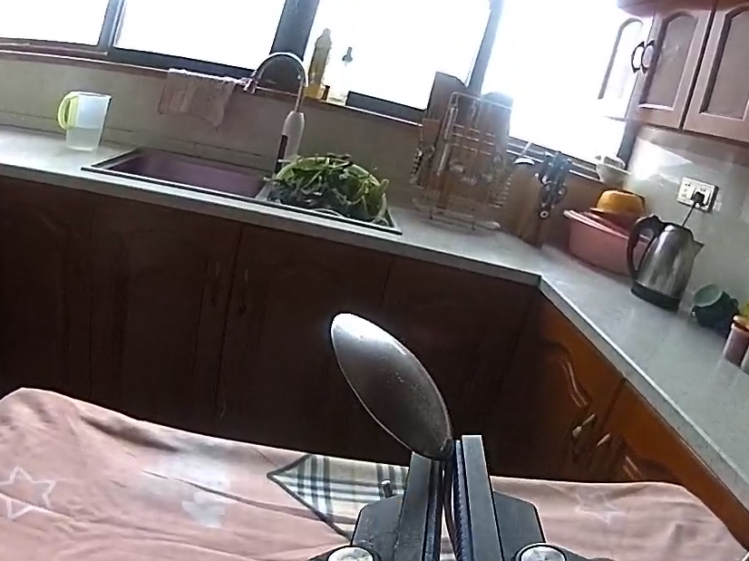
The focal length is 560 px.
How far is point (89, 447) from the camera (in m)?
0.421
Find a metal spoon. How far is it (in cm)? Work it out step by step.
Location: (384, 372)
Edges: (365, 406), (422, 365)
Apparent span = sqrt((422 - 365)^2 + (406 - 365)^2) = 70 px
Actual span ≈ 1.4 cm
Depth = focal length * actual span / apparent span = 560 * 1.4 / 70 = 11.2 cm
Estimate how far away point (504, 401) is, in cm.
137.1
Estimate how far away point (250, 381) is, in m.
1.311
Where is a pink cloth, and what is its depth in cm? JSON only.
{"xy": [71, 515], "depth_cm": 34.4}
